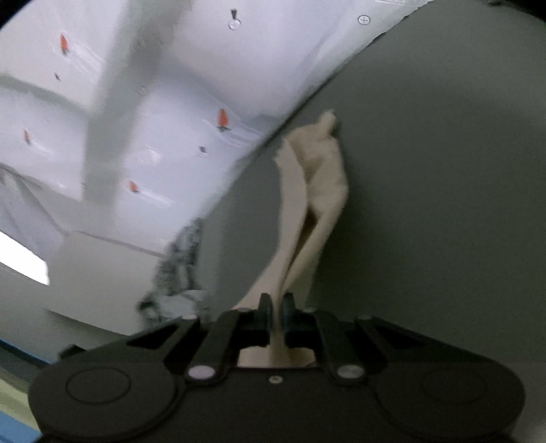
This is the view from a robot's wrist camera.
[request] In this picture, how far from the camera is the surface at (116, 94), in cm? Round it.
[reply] 52 centimetres
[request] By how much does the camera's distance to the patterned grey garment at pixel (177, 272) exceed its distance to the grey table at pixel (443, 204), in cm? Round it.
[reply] 64 centimetres
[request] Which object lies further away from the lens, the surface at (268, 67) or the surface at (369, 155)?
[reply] the surface at (268, 67)
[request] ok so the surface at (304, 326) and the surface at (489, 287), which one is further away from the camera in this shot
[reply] the surface at (489, 287)
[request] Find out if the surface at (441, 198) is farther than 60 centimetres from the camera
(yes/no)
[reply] no
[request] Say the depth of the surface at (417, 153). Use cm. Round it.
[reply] 27 centimetres
